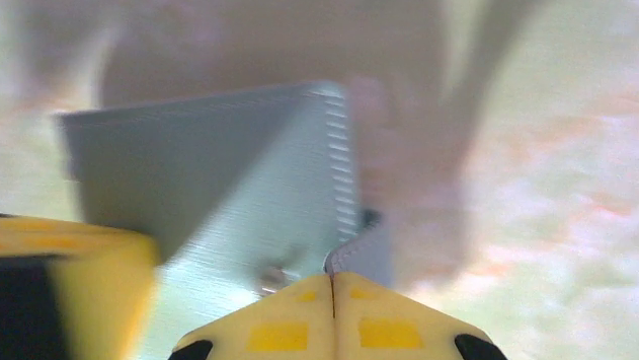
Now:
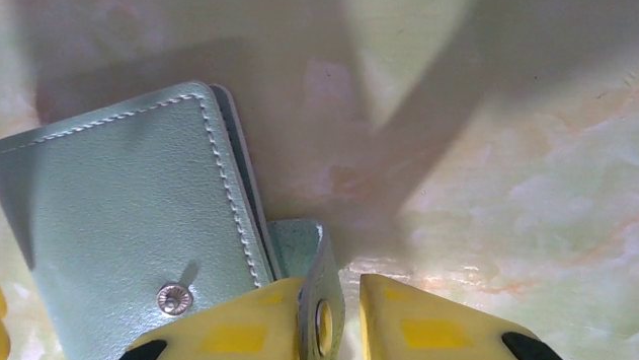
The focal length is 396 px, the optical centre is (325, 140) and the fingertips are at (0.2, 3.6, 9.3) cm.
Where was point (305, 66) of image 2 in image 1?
[348, 79]
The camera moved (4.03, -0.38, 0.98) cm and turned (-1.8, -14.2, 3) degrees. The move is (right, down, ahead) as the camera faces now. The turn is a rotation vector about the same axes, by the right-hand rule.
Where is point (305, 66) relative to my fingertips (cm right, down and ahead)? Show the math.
Match in image 1: (348, 79)
Lens distortion: small
With the camera's turn undone = (348, 79) rotated by (1.8, 14.2, -3) degrees = (447, 59)
Shift in x = 447 − 305 = 142 px
Pixels from centre = 447 − 325 = 122 px
Depth = (focal length × move right − pixels from centre × move ahead) ÷ shift = (396 × 4.03 − 122 × 0.98) ÷ 142 = (1595.88 − 119.56) ÷ 142 = 1476.32 ÷ 142 = 10.4 cm
Right of the camera = (x − centre x) × depth ÷ focal length = (305 − 325) × 10.4 ÷ 396 = -0.5 cm
Down from the camera = (y − centre y) × depth ÷ focal length = (66 − 140) × 10.4 ÷ 396 = -1.9 cm
From the fingertips = (right, down, depth) − fingertips = (-0.5, -1.9, 10.4) − (0.2, 3.6, 9.3) = (-0.7, -5.5, 1.1) cm
Between the fingers? no
